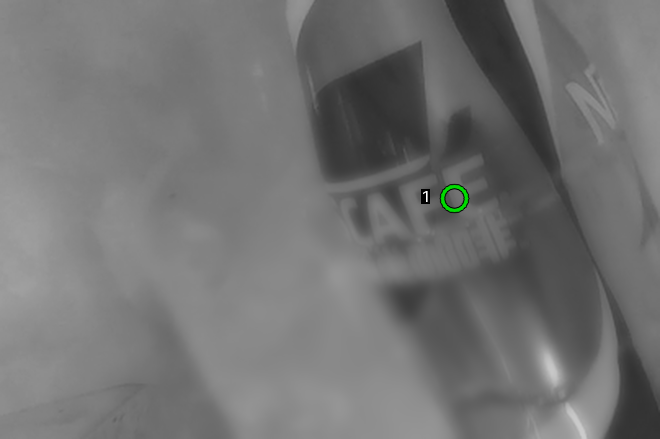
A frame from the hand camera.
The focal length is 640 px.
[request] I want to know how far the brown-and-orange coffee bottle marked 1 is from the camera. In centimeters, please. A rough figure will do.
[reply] 10 cm.
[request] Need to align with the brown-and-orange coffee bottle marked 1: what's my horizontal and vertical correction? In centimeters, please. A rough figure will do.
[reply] Right by 0 cm, then up by 2 cm.
